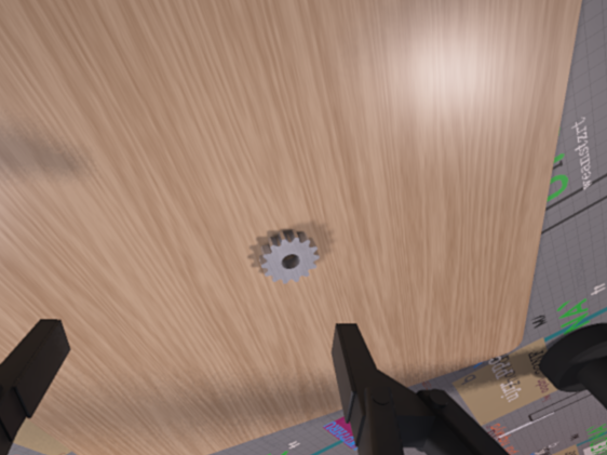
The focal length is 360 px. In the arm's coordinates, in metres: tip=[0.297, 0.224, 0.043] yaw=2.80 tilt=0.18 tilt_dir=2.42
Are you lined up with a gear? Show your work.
Gear: at (293, 264)
Spot straight below the gripper: (195, 186)
Gap right in the picture ≈ 0.062 m
Gap up in the picture ≈ -0.063 m
Picture right, in the arm's axes = (cos(yaw), sin(yaw)) = (cos(2.80), sin(2.80)) = (-0.942, 0.335)
Picture up, in the arm's axes = (-sin(yaw), cos(yaw)) = (-0.335, -0.942)
Move = gap right * picture right + gap up * picture up = 0.062 * (-0.942, 0.335) + (-0.063) * (-0.335, -0.942) = (-0.037, 0.080) m
New position = tip + move = (0.297, 0.224) + (-0.037, 0.080) = (0.260, 0.304) m
Length of the move = sqrt((-0.037)^2 + 0.080^2) = 0.088 m
Lined up (within 0.02 m)? 0.088 >= 0.02, so no
